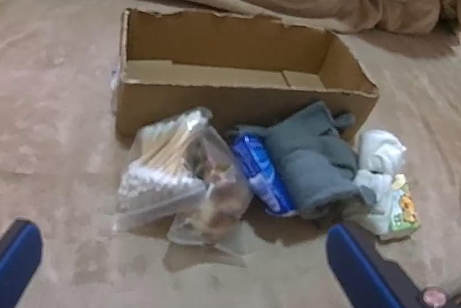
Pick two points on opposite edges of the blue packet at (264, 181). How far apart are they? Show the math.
Physical size ~ 7.7 cm
Endpoints: (240, 129), (281, 217)
Size in pixels = sqrt((281 - 240)**2 + (217 - 129)**2) = 97 px
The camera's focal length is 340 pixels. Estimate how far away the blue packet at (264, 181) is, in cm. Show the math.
Distance = focal length * physical size / size in pixels = 340 * 7.7 / 97 = 27.0 cm
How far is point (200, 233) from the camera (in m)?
0.23
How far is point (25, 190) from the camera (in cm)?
26.5
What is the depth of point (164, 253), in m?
0.25
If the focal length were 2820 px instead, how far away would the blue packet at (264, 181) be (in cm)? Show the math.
Distance = focal length * physical size / size in pixels = 2820 * 7.7 / 97 = 223.9 cm
